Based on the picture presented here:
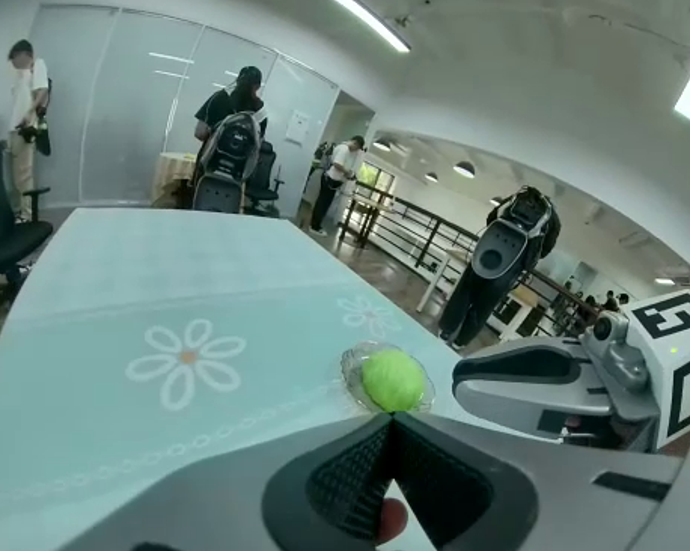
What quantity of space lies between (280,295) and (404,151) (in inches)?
198.61

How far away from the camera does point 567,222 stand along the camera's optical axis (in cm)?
266.3

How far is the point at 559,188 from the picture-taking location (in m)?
2.522

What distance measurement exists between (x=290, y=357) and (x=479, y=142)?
12.292 feet

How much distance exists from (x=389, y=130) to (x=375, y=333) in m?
4.558

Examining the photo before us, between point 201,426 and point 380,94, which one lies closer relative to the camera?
point 201,426

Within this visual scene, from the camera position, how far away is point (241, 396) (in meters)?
0.253

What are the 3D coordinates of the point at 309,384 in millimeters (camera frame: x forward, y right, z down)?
(301, -53, 152)

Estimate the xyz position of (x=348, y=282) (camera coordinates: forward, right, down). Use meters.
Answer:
(0.642, 0.010, 0.018)

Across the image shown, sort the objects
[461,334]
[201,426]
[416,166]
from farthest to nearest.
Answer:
[416,166] > [461,334] > [201,426]

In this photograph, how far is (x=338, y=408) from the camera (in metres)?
0.276

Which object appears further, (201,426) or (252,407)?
(252,407)

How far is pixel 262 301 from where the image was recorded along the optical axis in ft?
1.443

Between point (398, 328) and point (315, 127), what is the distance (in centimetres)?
403.3

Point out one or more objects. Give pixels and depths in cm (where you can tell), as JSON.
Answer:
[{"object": "table", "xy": [186, 362], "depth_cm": 26.7}, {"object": "cabbage", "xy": [392, 381]}]

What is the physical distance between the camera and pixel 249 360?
30.7 centimetres

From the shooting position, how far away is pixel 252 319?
1.263 ft

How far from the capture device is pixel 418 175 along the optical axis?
179.18 inches
